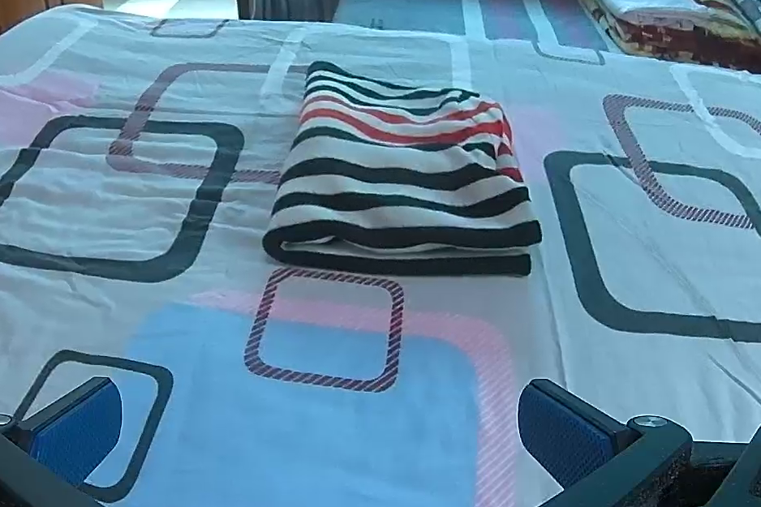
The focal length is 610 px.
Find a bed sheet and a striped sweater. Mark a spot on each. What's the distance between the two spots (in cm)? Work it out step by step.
Bed sheet: at (62, 221), depth ~ 54.8 cm
Striped sweater: at (395, 180), depth ~ 52.0 cm
Gap across the image ~ 31.9 cm
Depth gap = 54.8 - 52.0 = 2.8 cm
Total distance = sqrt(gap across the image**2 + depth gap**2) = sqrt(31.9**2 + 2.8**2) = 32.0 cm
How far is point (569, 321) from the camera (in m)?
0.455
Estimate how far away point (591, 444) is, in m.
0.104
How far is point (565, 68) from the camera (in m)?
0.783
